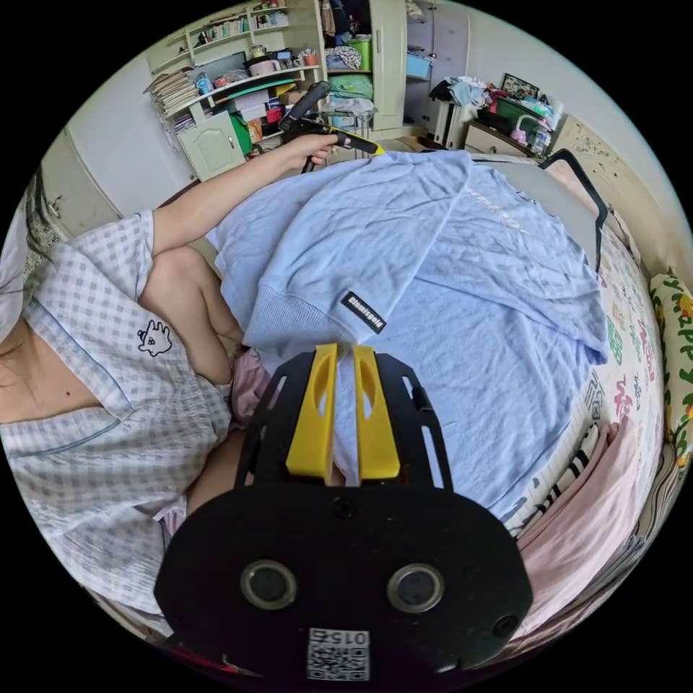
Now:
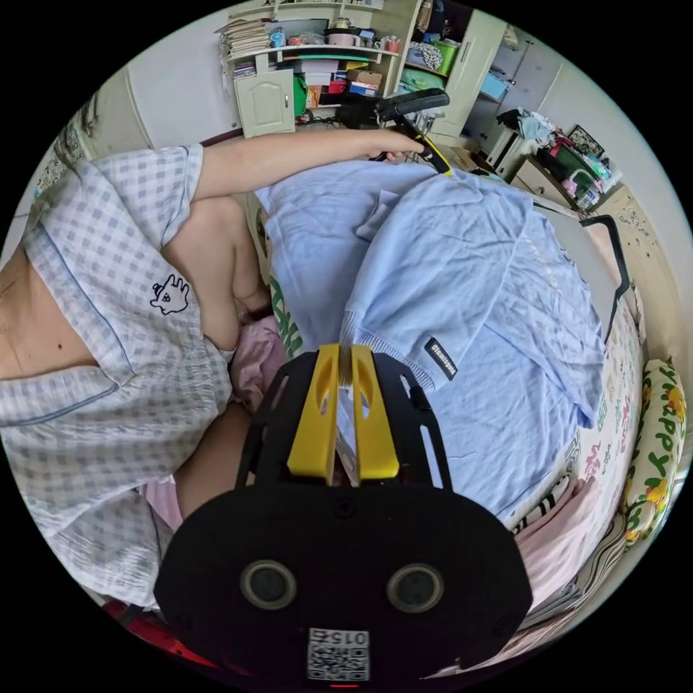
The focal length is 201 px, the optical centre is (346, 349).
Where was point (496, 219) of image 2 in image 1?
[431, 182]
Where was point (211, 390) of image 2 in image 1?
[206, 418]
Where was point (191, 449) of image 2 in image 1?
[195, 473]
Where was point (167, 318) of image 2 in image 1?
[156, 359]
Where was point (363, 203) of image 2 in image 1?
[289, 214]
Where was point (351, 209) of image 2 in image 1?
[278, 223]
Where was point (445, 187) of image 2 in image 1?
[370, 169]
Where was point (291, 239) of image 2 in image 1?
[233, 266]
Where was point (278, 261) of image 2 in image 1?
[225, 288]
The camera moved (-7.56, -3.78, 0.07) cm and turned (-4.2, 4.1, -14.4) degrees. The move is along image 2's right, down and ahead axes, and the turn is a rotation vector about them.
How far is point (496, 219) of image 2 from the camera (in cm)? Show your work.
Same point in image 1: (431, 182)
Lens distortion: too large to triangulate
Estimated depth ~ 28.1 cm
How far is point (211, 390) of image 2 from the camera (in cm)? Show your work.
Same point in image 1: (206, 418)
Lens distortion: too large to triangulate
Estimated depth ~ 31.6 cm
